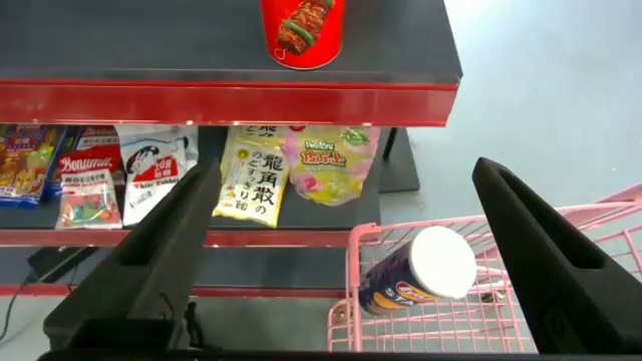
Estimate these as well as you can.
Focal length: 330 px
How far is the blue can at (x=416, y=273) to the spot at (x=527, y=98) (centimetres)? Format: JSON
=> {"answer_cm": 148.7}
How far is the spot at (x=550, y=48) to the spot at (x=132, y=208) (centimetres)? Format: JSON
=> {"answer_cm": 189.7}
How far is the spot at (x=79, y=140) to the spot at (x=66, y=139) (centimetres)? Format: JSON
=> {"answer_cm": 2.7}
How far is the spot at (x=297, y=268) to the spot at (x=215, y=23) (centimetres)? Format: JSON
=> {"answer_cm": 80.6}
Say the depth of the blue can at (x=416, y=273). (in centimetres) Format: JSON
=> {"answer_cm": 31.0}
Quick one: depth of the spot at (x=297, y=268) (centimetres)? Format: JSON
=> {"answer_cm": 99.8}
